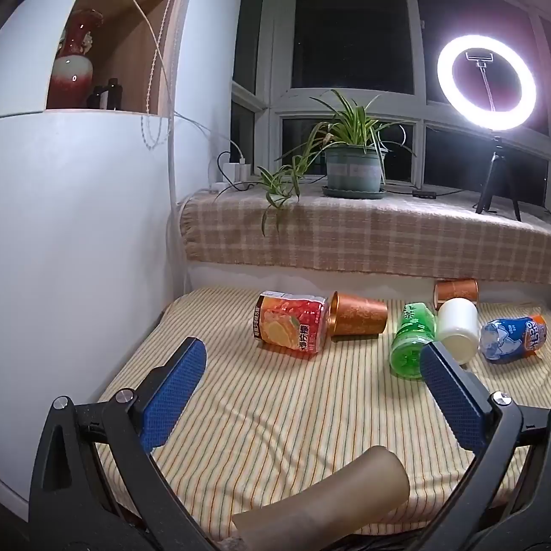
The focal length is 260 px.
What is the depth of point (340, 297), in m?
0.40
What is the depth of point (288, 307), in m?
0.36
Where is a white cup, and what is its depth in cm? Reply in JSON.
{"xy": [459, 329], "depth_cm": 31.5}
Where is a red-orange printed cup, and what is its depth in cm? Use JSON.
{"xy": [289, 321], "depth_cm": 34.8}
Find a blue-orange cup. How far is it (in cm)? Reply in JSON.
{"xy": [514, 334], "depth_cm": 30.4}
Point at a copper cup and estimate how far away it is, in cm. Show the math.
Position in the image: (357, 314)
Edges: (356, 336), (359, 297)
Span in pixels = sqrt((359 - 356)^2 + (336 - 297)^2) = 39 px
True span ≈ 6.3 cm
Depth = focal length * true span / span in pixels = 260 * 6.3 / 39 = 42.0 cm
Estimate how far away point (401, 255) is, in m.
0.48
